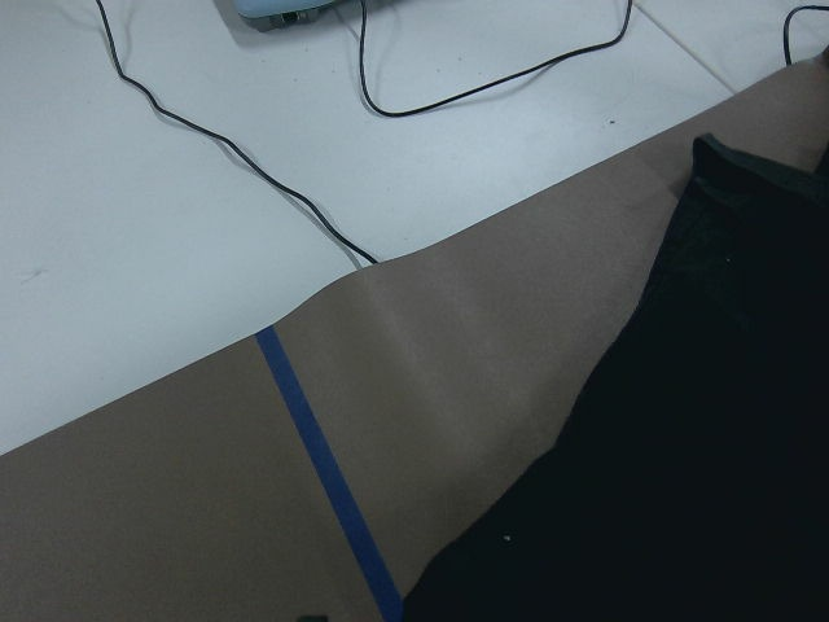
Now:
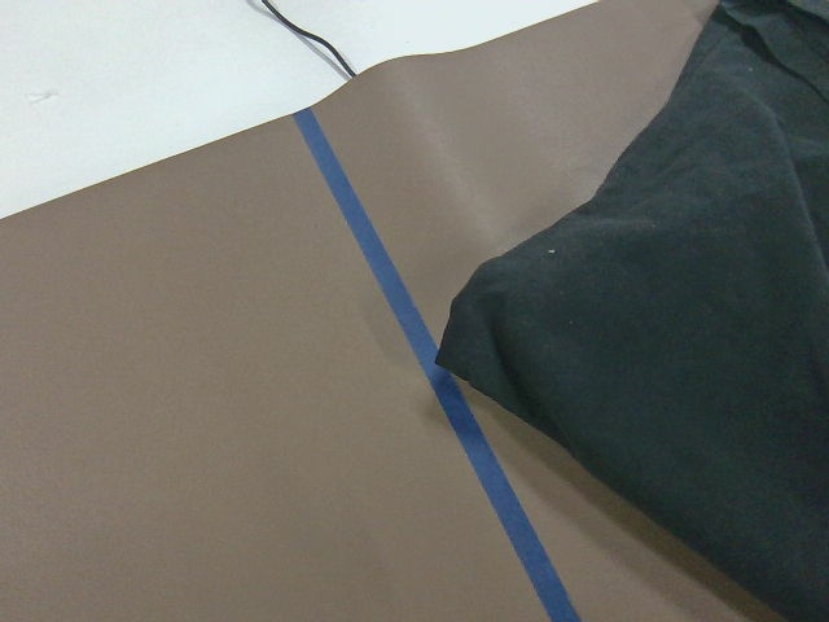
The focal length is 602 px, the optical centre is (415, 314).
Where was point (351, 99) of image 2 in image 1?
[311, 317]
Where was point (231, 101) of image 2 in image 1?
[213, 268]
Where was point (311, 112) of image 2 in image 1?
[273, 330]
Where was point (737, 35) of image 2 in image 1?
[714, 215]
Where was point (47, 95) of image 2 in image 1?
[36, 271]
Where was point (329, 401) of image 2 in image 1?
out of view
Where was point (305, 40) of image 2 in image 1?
[286, 196]
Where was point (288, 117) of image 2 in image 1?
[251, 337]
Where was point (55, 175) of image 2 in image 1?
[43, 359]
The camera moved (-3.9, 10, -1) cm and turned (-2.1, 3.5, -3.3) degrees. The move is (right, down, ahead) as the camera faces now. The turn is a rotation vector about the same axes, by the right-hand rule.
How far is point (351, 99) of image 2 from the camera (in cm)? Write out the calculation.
In image 1: (311, 317)
Lens distortion: small
Corrected for the turn = (311, 317) rotated by (2.1, -3.5, 3.3) degrees = (273, 288)
Shift in y = 288 - 99 = 189 px
Pixels from centre = 288 - 314 = -26 px
Depth = (focal length · move down - pixels from centre · move ahead) / shift = (602 · 10 - (-26) · (-1)) / 189 = (6020 - 26) / 189 = 5994 / 189 = 31.7 cm
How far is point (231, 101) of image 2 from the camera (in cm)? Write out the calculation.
In image 1: (213, 268)
Lens distortion: small
Corrected for the turn = (213, 268) rotated by (2.1, -3.5, 3.3) degrees = (174, 231)
Shift in y = 231 - 101 = 130 px
Pixels from centre = 231 - 314 = -83 px
Depth = (focal length · move down - pixels from centre · move ahead) / shift = (602 · 10 - (-83) · (-1)) / 130 = (6020 - 83) / 130 = 5937 / 130 = 45.7 cm
